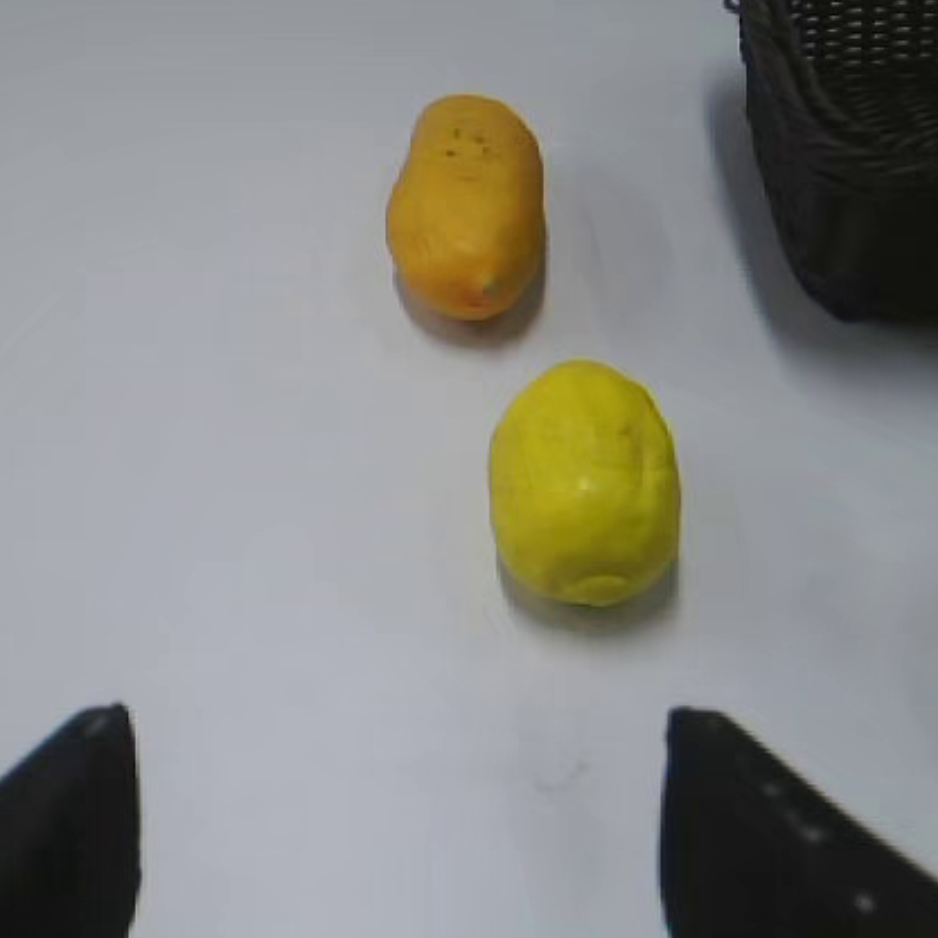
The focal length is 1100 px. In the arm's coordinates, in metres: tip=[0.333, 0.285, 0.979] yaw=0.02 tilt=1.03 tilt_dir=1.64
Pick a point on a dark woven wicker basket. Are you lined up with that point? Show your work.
Dark woven wicker basket: at (916, 143)
Spot straight below the gripper: below the image
Gap right in the image ≈ 0.158 m
Gap up in the image ≈ 0.260 m
Image right, in the arm's axes = (cos(yaw), sin(yaw)) = (cos(0.02), sin(0.02)) = (1.000, 0.020)
Image up, in the arm's axes = (-sin(yaw), cos(yaw)) = (-0.020, 1.000)
Move = gap right × image right + gap up × image up = 0.158 × (1.000, 0.020) + 0.260 × (-0.020, 1.000) = (0.153, 0.263) m
Goal = tip + move = (0.333, 0.285) + (0.153, 0.263) = (0.486, 0.548) m
Distance to move = √(0.153² + 0.263²) = 0.304 m
Lined up (within 0.02 m)? 0.304 ≥ 0.02, so no
